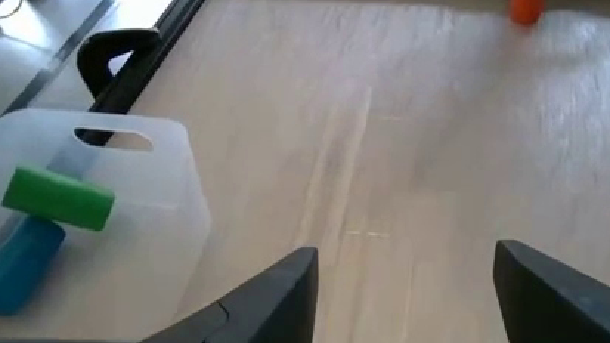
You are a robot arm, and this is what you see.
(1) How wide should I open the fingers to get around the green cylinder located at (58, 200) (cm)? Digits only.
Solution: 2.9
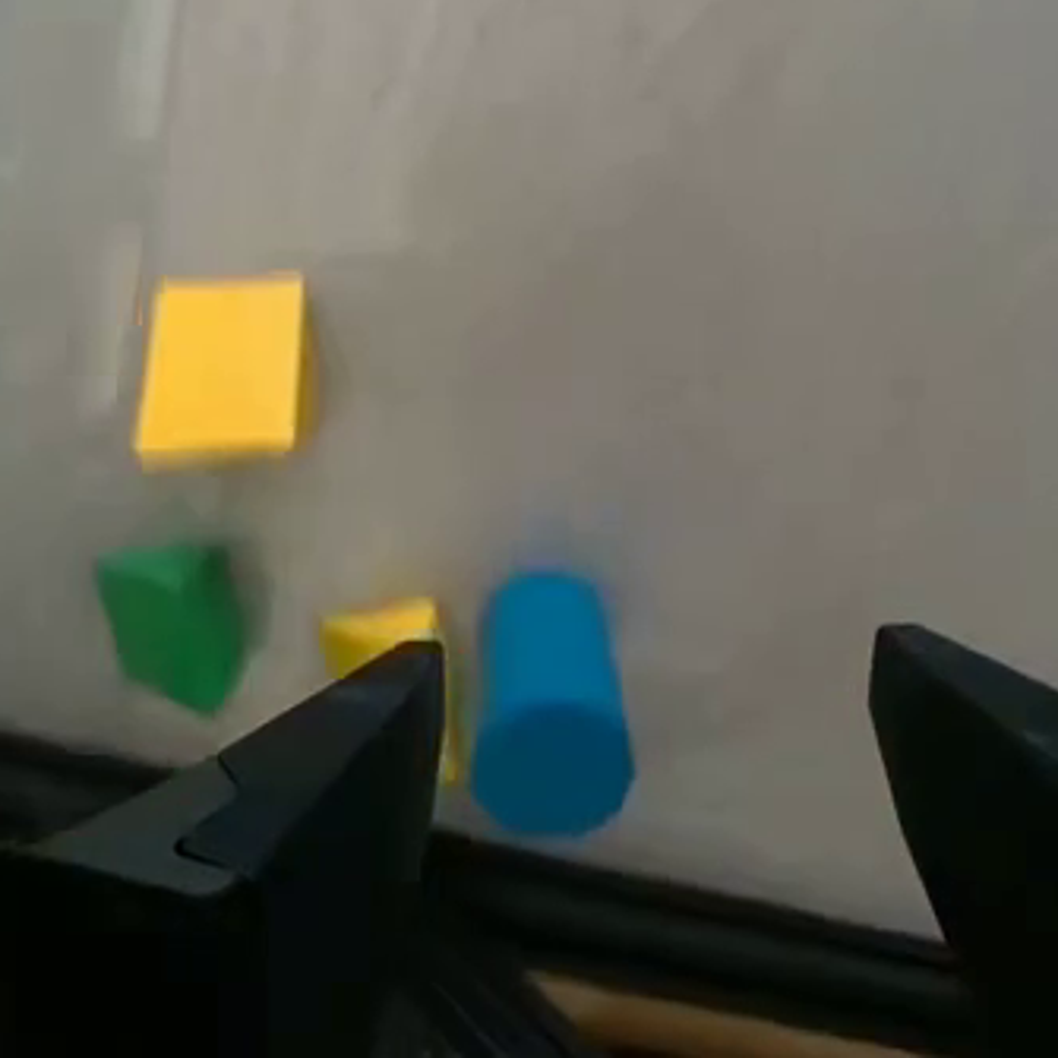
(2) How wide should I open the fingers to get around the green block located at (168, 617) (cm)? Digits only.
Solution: 2.9
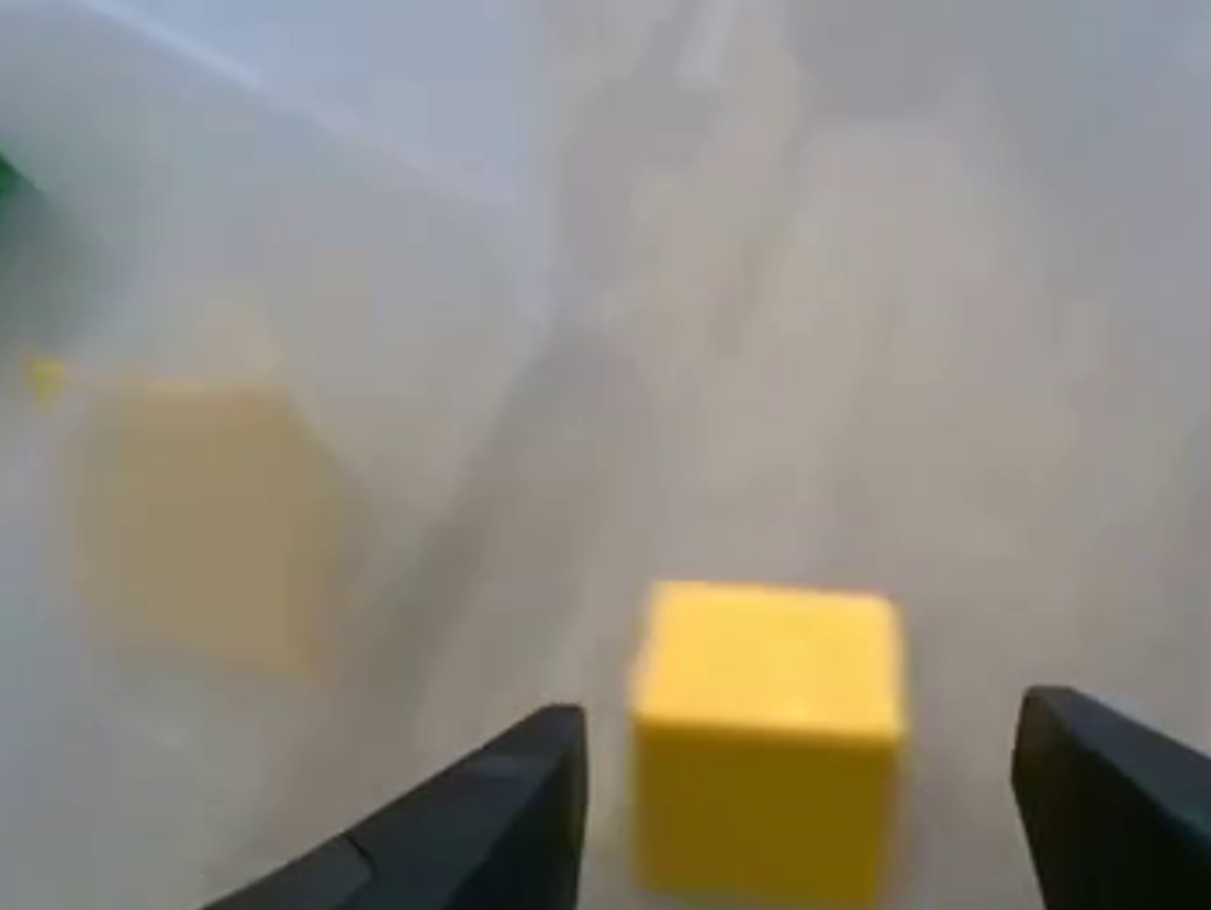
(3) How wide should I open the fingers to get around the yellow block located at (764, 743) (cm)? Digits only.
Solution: 2.9
